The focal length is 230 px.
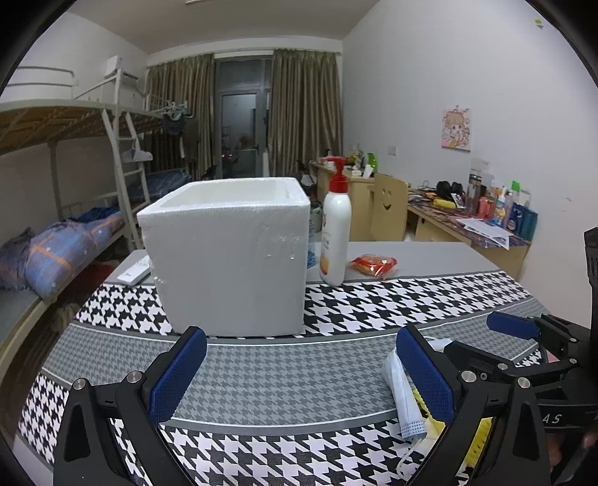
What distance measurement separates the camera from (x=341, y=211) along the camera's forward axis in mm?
317

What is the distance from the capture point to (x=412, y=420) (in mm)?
132

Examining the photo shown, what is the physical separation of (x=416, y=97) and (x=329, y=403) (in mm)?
2177

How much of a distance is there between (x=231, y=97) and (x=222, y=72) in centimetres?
52.4

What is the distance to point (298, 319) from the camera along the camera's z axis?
26.1 centimetres

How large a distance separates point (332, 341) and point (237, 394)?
0.13 meters

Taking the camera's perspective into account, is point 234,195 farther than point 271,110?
No

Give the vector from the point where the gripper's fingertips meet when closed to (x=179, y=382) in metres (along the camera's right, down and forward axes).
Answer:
(-0.049, 0.015, -0.056)

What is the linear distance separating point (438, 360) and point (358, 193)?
6.046 ft

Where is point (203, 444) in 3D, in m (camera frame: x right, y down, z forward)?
(-0.085, 0.161, 0.139)

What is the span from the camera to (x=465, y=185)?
1.16 m

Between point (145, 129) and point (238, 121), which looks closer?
point (145, 129)

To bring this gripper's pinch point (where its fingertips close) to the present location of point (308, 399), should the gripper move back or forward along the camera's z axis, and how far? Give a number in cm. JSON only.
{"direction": "forward", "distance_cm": 6.3}

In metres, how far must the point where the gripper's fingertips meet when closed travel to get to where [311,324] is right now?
0.17

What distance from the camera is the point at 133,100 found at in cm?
223.4

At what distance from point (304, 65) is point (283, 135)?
132.0 centimetres

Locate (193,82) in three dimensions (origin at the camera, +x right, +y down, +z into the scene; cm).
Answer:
(-173.3, -284.8, 256.8)

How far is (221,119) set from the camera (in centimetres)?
313.5

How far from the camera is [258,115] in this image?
320.0 centimetres

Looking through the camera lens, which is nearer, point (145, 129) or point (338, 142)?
point (145, 129)

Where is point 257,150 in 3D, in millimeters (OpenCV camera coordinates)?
(-729, -1824, 3492)

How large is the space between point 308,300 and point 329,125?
3721 millimetres

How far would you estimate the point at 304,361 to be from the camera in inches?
9.34

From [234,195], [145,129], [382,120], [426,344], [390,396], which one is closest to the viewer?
[426,344]

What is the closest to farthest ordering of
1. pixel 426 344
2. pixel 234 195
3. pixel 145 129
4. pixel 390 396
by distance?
1. pixel 426 344
2. pixel 390 396
3. pixel 234 195
4. pixel 145 129

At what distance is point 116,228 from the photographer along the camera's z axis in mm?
1356

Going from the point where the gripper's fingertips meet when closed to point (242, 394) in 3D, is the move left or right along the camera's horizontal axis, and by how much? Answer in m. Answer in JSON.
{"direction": "left", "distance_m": 0.057}
